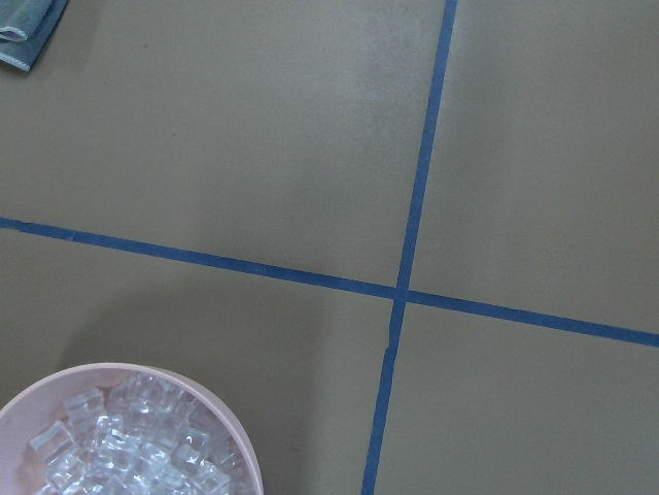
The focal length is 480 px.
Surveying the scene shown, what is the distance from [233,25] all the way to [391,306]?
287 millimetres

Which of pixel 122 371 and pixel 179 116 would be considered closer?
pixel 122 371

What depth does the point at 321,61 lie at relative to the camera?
16.54 inches

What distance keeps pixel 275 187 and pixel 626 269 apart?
30.0cm

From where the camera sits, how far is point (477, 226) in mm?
400

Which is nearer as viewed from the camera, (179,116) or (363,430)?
(363,430)

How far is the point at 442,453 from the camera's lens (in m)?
0.384

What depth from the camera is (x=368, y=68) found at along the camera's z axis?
0.417m

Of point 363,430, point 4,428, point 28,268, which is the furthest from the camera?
point 28,268

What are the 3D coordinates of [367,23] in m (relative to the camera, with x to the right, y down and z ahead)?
(0.032, -0.197, 0.422)

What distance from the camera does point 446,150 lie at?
1.336 ft

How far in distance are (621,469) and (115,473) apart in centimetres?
38.6

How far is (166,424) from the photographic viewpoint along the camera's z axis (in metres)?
0.342

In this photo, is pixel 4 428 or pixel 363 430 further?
pixel 363 430

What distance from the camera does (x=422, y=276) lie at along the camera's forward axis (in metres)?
0.398

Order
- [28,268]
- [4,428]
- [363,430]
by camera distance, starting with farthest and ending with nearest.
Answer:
1. [28,268]
2. [363,430]
3. [4,428]

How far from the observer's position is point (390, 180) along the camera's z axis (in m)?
0.407

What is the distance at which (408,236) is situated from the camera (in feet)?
1.318

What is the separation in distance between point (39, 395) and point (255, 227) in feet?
0.648

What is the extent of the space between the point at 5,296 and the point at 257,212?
0.233m

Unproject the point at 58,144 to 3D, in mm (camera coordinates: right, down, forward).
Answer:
(-244, -90, 425)

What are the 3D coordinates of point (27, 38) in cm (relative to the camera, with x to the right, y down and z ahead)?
(-27.0, -18.4, 42.2)

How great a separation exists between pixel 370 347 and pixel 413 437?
0.080 meters
